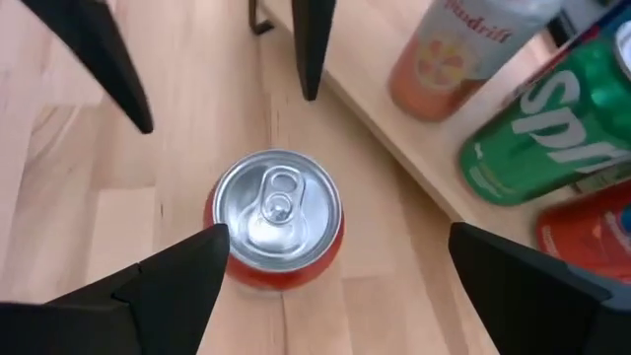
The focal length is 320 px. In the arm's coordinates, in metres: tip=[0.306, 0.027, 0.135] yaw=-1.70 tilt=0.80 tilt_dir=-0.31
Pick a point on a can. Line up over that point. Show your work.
Can: pixel (276, 219)
Where the gripper would land: (327, 249)
Gap right in the image ≈ -0.023 m
Gap up in the image ≈ 0.011 m
Image right, in the arm's axes = (cos(yaw), sin(yaw)) = (cos(-1.70), sin(-1.70)) = (-0.129, -0.992)
Image up, in the arm's axes = (-sin(yaw), cos(yaw)) = (0.992, -0.129)
Move = gap right · image right + gap up · image up = -0.023 · (-0.129, -0.992) + 0.011 · (0.992, -0.129) = (0.014, 0.021) m
Goal = tip + move = (0.306, 0.027) + (0.014, 0.021) = (0.320, 0.048) m
Length of the move = √(0.014² + 0.021²) = 0.025 m
Lined up to begin with (within 0.02 m)? 0.025 ≥ 0.02, so no
